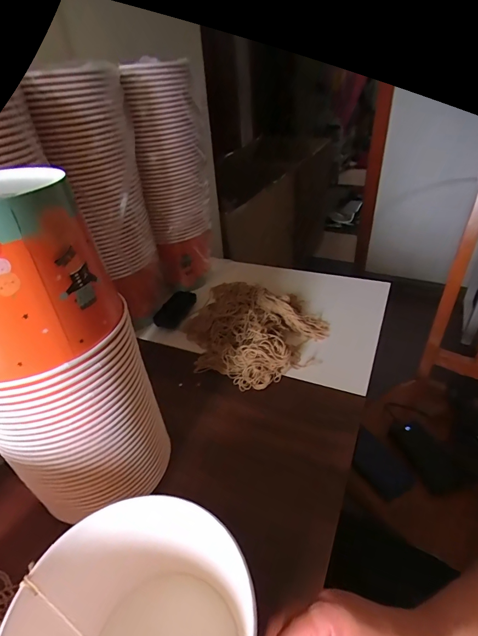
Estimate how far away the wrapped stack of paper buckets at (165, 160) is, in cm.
64.9
